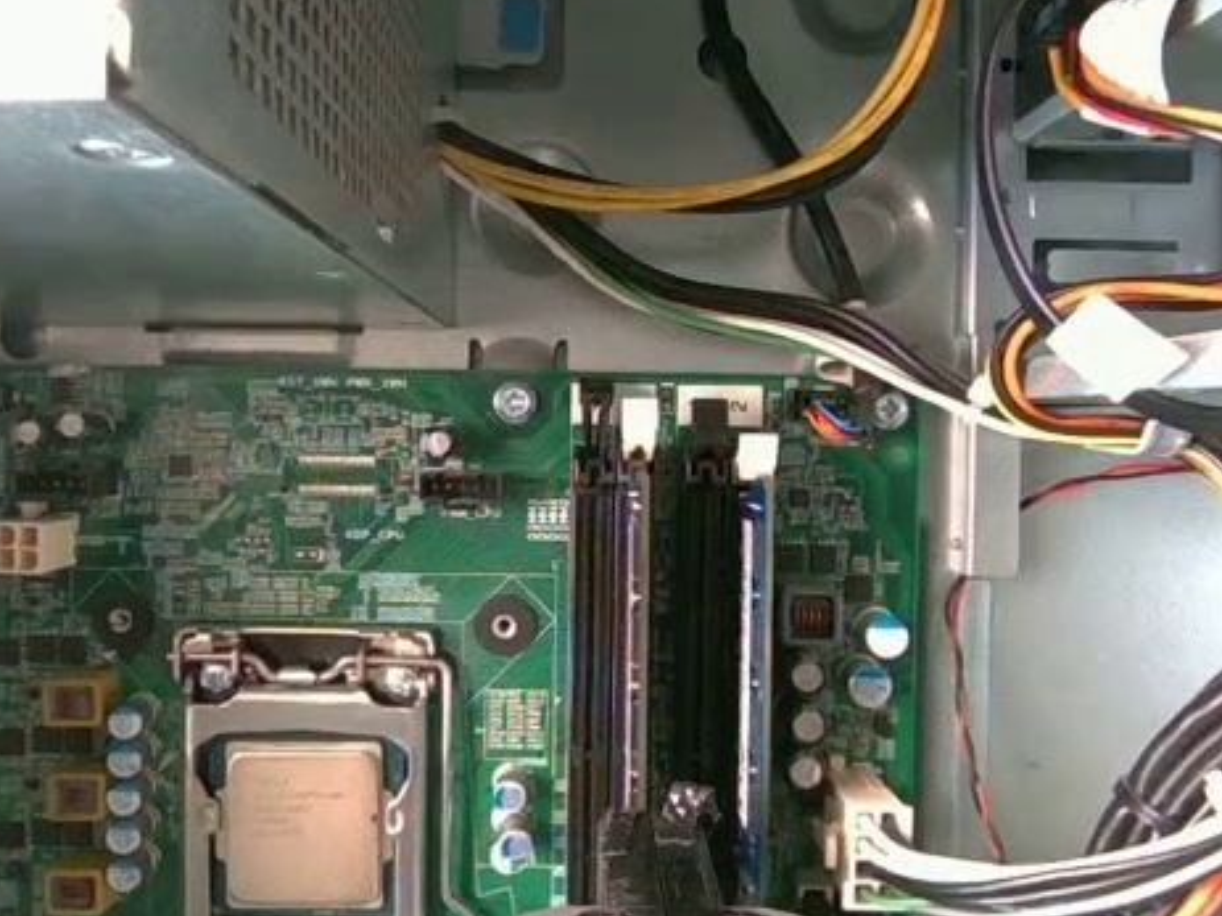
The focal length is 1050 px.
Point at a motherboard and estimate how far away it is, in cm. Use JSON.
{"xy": [331, 516], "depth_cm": 20.3}
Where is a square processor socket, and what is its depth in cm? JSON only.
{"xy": [304, 814], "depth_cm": 19.8}
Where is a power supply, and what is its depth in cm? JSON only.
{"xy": [278, 14], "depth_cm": 9.2}
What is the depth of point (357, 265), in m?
0.13
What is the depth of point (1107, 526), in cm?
21.7
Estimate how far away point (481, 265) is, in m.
0.21
